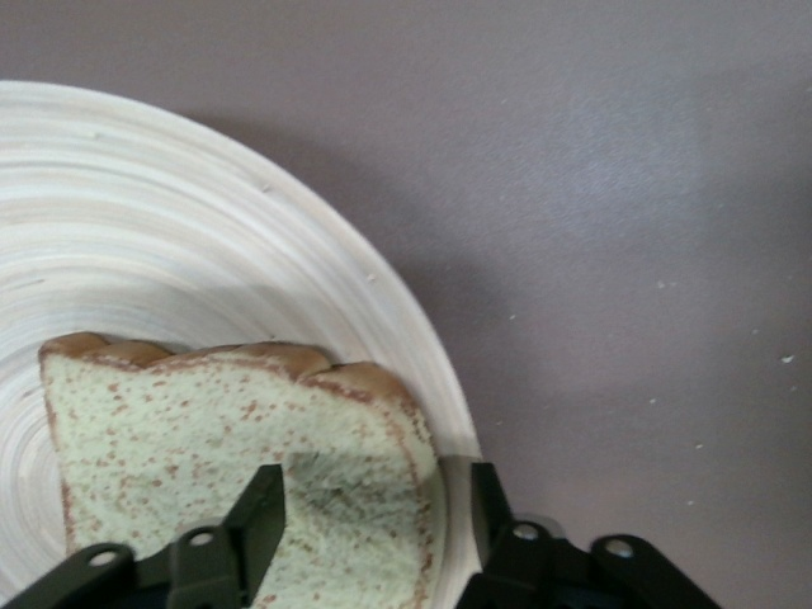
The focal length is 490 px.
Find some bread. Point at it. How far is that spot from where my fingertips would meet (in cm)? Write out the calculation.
Where the fingertips would meet: at (376, 485), depth: about 16.4 cm
Bread: at (240, 458), depth: about 16.3 cm
Forward = object depth - fingertip depth = 16.3 - 16.4 = -0.1 cm
Right of the fingertips: about -4.5 cm
Down from the fingertips: about -0.9 cm
Total distance = sqrt(forward^2 + right^2 + down^2) = sqrt((-0.1)^2 + (-4.5)^2 + (-0.9)^2) = 4.6 cm
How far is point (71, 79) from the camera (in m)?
0.19
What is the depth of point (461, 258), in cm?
19.2
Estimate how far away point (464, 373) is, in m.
0.20
